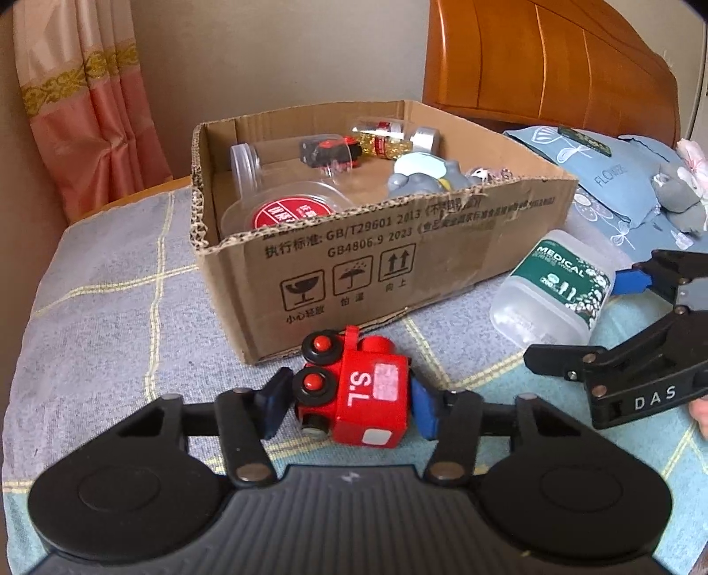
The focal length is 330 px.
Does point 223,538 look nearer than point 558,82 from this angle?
Yes

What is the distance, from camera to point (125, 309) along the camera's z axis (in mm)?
193

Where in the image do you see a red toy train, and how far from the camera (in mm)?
(354, 396), 126 mm

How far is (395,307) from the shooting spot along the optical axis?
0.186 m

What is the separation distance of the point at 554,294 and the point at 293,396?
143 millimetres

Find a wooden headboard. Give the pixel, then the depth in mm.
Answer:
(553, 66), 674 mm

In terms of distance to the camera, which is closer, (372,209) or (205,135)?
(372,209)

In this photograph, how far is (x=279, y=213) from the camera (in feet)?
0.572

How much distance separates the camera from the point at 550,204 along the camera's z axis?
190mm

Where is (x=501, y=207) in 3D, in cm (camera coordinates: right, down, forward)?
(8.5, -5.1, 16.8)

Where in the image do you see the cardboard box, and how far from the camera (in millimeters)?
(398, 265), 163 millimeters

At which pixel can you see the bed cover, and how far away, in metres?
(110,287), 0.206 metres

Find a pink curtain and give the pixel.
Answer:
[88, 110]

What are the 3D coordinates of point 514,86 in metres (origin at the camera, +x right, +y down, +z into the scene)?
(0.453, -0.584, 0.692)

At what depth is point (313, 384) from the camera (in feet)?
0.420

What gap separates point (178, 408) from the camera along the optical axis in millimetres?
80

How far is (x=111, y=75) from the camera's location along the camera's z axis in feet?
1.212

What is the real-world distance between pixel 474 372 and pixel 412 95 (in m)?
0.939

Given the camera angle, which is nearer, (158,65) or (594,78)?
(158,65)

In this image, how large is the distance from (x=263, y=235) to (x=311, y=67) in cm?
83.5

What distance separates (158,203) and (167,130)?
23.23 inches

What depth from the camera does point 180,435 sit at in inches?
2.78
